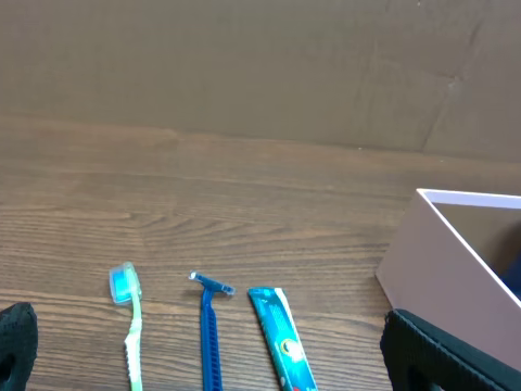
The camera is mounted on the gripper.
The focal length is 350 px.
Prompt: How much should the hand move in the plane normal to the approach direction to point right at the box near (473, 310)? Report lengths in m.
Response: It's 0.170 m right and 0.093 m down in the gripper's frame.

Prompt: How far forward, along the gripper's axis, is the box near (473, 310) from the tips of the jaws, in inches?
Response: 4.0 in from the fingertips.

